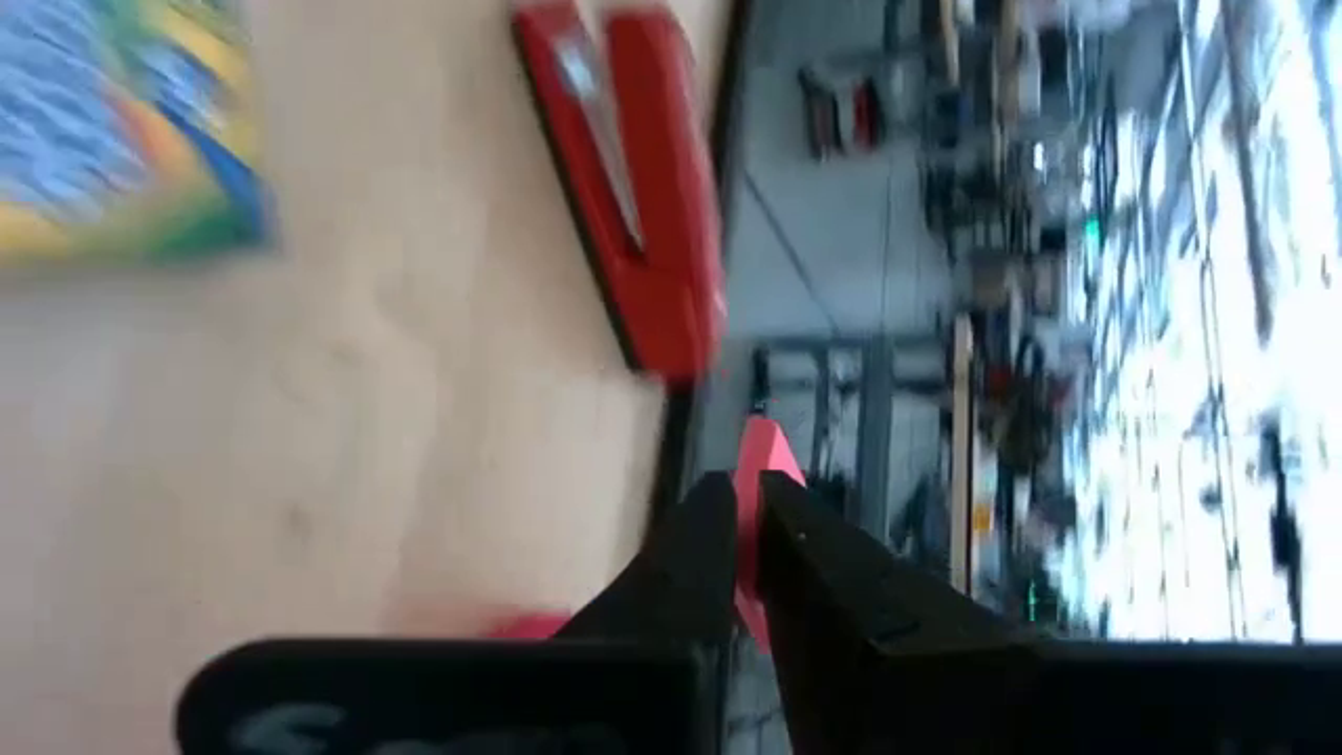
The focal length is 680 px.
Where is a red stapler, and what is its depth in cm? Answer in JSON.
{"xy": [621, 124], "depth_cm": 28.0}
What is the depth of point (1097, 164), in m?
3.22
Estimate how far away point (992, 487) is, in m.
2.53
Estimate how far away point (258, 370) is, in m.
0.18
